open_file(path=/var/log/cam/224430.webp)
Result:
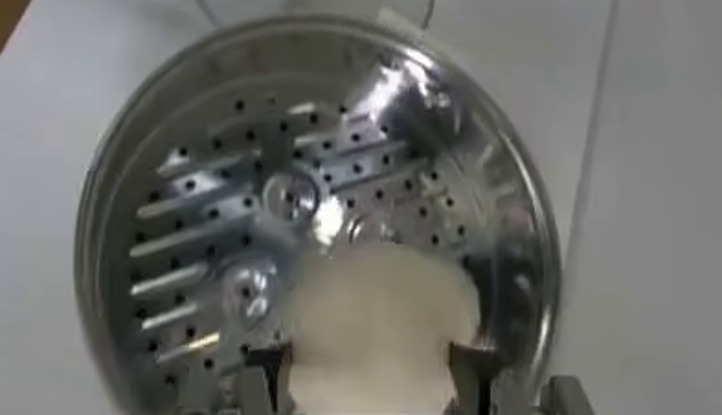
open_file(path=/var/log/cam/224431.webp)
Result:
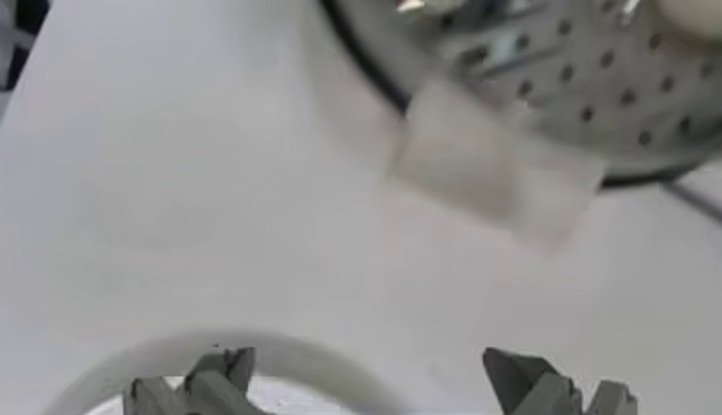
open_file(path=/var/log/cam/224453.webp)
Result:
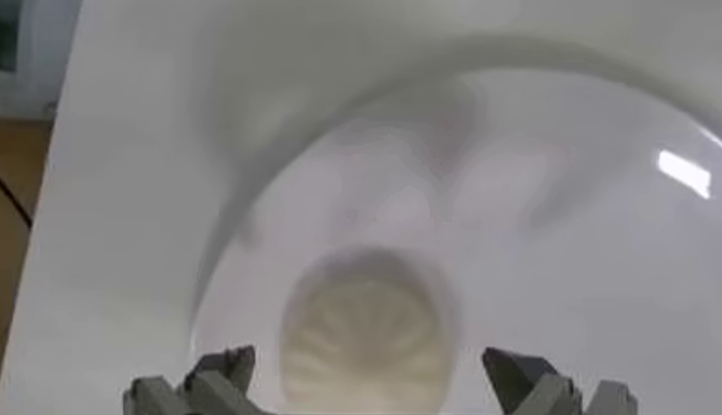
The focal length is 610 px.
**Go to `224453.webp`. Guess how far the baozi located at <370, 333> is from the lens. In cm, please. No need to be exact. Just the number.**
26

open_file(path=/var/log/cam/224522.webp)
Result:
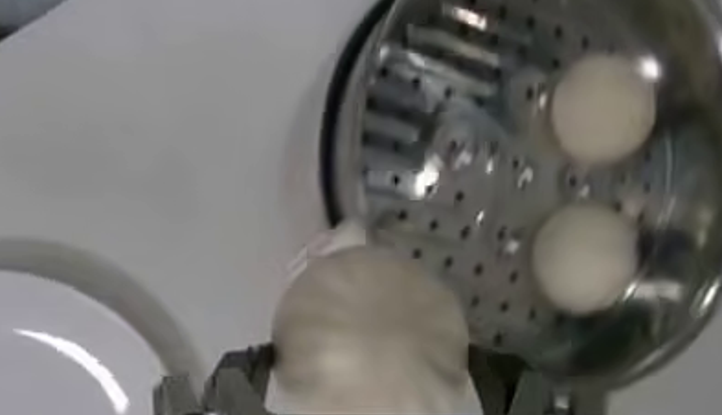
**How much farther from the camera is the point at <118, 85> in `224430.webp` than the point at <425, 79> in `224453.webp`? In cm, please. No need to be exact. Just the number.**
25

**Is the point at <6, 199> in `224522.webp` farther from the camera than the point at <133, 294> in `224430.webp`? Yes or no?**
yes

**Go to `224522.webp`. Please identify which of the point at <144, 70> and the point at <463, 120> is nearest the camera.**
point at <463, 120>

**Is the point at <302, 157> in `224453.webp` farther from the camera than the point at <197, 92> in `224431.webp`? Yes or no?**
no

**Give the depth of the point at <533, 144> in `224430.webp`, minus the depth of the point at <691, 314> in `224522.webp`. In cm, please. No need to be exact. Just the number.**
29

